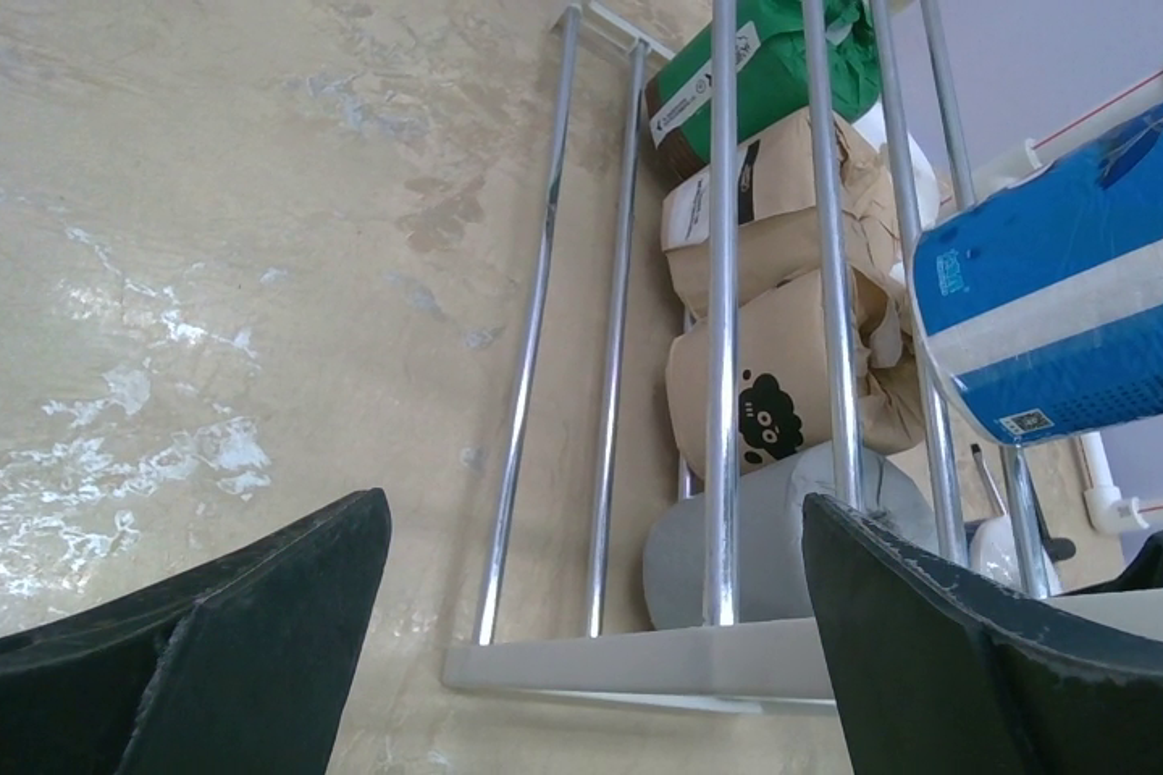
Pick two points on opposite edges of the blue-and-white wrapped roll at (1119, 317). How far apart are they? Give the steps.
True size ≈ 10.2 cm
Edges: (1076, 150), (1145, 417)
Size in the image = √((1145 - 1076)² + (417 - 150)²) = 276 px
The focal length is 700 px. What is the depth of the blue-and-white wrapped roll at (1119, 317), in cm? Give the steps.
Distance from the camera = focal length × true size / size in the image = 700 × 10.2 / 276 = 25.9 cm
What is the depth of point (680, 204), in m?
0.454
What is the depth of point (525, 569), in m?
0.365
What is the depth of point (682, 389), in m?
0.433
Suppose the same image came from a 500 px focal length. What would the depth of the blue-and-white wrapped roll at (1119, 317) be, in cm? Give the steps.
Distance from the camera = focal length × true size / size in the image = 500 × 10.2 / 276 = 18.5 cm
